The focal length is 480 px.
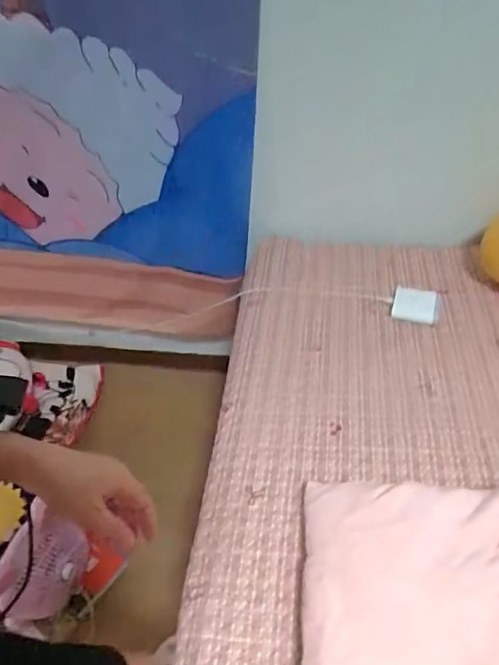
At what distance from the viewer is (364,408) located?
0.864 metres

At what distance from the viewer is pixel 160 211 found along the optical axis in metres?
1.286

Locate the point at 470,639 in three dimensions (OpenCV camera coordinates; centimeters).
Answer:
(21.9, 30.5, 47.8)

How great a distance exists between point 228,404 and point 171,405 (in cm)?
81.1

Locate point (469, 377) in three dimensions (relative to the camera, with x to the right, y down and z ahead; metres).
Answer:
(0.413, 0.085, 0.904)

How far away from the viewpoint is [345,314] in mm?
1058

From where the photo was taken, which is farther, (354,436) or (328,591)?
(354,436)

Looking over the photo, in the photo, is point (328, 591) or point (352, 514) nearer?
point (328, 591)

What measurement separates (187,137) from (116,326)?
2.159 feet

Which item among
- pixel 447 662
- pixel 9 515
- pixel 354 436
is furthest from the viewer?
pixel 9 515

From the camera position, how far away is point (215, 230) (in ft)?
4.498

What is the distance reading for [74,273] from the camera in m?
1.338

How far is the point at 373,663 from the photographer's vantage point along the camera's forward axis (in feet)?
1.604

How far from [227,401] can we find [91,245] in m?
0.740

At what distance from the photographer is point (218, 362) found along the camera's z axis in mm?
1692

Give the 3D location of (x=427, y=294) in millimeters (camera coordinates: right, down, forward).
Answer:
(385, -81, 1045)

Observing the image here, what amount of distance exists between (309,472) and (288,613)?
0.211m

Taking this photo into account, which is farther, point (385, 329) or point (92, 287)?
point (92, 287)

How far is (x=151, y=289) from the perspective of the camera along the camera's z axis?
4.410ft

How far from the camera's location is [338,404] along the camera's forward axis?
34.51 inches

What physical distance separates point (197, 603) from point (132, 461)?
94.6cm

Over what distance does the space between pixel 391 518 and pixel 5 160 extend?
1.120 meters

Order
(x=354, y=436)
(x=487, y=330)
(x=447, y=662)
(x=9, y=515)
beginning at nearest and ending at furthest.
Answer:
(x=447, y=662) → (x=354, y=436) → (x=487, y=330) → (x=9, y=515)
